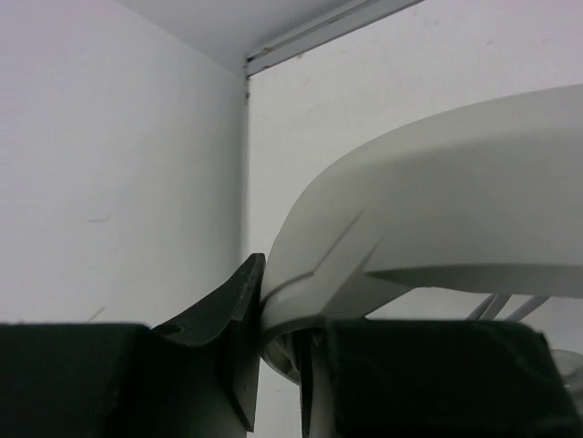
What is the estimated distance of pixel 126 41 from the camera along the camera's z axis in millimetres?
496

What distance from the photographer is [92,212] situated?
439 millimetres

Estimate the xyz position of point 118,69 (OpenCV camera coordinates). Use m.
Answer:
(-0.240, -0.211, 0.484)

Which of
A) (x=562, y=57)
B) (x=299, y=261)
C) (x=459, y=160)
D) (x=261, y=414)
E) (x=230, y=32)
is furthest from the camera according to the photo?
(x=230, y=32)

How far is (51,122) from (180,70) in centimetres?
22.5

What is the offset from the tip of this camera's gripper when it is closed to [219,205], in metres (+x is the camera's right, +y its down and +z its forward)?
(-0.119, -0.047, 0.450)

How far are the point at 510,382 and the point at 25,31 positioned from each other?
0.541 meters

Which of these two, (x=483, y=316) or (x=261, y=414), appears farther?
(x=261, y=414)

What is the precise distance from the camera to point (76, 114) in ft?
1.426

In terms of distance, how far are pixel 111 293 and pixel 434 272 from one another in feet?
1.528

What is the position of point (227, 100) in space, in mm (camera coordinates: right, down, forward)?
(-120, -221, 639)

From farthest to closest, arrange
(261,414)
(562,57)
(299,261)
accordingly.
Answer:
(261,414), (562,57), (299,261)

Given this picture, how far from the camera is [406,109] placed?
37.8cm

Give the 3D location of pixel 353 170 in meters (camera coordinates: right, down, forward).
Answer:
(0.014, -0.012, 0.081)

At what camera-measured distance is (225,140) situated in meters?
0.625

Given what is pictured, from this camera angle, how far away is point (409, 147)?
0.073m

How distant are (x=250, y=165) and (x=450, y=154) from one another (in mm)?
456

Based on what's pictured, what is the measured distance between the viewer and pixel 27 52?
0.399 meters

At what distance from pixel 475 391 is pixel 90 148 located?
50.7 cm

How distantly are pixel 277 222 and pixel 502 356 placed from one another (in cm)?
43.6

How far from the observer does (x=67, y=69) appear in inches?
16.96

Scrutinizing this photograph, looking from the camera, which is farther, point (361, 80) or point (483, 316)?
point (361, 80)

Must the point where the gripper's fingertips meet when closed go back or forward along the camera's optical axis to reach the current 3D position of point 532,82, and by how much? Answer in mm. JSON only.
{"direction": "forward", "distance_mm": 161}

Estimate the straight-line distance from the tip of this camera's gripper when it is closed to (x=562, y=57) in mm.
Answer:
321

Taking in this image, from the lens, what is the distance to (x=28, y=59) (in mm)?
399

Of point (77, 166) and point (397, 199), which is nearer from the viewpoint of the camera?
point (397, 199)

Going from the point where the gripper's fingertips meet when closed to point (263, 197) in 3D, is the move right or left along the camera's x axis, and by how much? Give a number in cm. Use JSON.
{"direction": "left", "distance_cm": 3.5}
